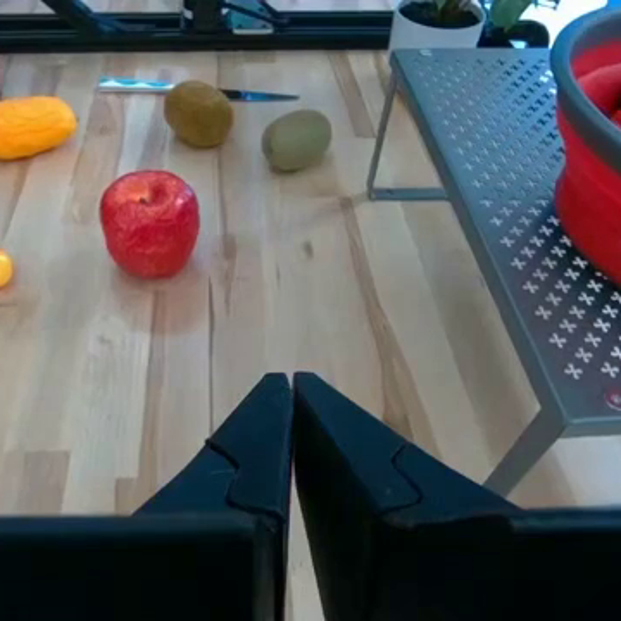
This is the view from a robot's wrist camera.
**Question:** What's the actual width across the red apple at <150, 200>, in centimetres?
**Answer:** 7.0 cm

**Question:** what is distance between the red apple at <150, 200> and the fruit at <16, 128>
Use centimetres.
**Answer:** 20.9 cm

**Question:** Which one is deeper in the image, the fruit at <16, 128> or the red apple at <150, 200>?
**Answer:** the fruit

